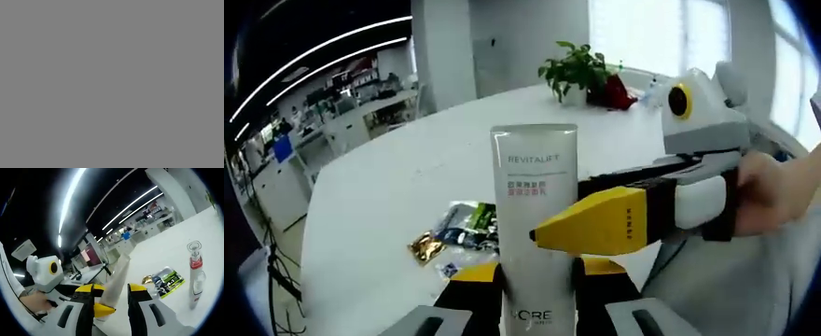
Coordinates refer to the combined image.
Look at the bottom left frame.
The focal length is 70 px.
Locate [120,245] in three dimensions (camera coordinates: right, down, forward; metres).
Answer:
(0.371, -0.275, 3.004)

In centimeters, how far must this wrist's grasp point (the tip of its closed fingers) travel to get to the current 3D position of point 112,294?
2.5

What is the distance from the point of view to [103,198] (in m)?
2.40

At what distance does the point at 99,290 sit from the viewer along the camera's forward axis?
146 millimetres

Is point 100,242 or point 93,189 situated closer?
point 93,189

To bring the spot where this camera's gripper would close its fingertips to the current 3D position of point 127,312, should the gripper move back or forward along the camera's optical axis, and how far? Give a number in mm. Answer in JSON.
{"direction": "forward", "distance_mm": 94}

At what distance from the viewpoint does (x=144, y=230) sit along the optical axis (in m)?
2.22

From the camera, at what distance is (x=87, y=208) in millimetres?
2624

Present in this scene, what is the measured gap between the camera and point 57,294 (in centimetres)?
9.9

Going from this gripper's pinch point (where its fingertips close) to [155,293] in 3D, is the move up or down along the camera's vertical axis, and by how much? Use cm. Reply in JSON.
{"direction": "down", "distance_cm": 10.1}

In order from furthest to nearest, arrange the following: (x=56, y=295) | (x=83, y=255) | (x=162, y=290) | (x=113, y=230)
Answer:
(x=113, y=230)
(x=83, y=255)
(x=162, y=290)
(x=56, y=295)

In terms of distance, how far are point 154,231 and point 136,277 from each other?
2133mm

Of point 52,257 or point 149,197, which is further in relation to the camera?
point 149,197

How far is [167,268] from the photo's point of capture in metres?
0.29

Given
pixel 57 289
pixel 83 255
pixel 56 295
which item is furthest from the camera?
pixel 83 255

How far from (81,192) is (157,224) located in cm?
272.1

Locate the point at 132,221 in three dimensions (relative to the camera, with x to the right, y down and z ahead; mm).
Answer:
(1569, -2298, 4959)

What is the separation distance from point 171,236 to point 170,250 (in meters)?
0.26

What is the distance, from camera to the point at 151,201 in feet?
12.04

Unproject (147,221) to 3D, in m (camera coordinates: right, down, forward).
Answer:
(2.066, -1.718, 3.554)

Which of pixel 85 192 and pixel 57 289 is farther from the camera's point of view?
pixel 85 192

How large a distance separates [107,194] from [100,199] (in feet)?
1.14

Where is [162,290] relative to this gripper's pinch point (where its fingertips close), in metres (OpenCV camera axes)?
(0.193, 0.095, 0.083)

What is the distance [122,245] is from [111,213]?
2566 mm

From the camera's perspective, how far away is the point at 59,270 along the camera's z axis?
0.14 m

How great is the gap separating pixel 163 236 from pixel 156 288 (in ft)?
2.25

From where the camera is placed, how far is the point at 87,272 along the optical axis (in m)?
0.77
